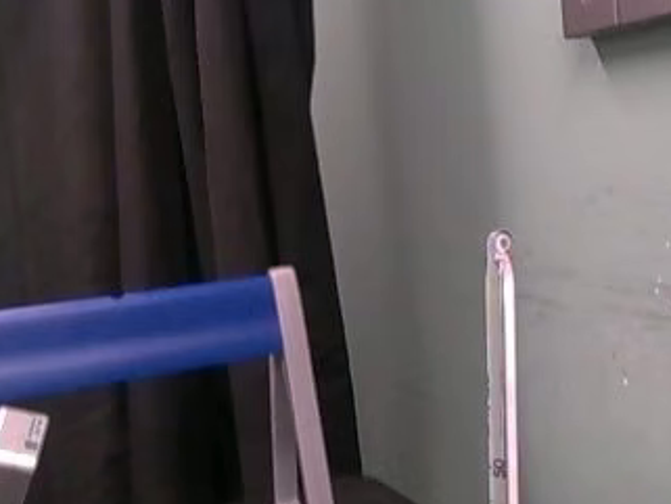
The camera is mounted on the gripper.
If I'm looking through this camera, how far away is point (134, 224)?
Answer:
4.0 feet
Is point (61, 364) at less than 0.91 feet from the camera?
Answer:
no
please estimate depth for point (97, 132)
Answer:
4.2 feet
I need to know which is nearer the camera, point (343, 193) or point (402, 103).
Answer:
point (402, 103)
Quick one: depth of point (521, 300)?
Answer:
3.6 feet
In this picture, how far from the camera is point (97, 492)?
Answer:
4.2 feet
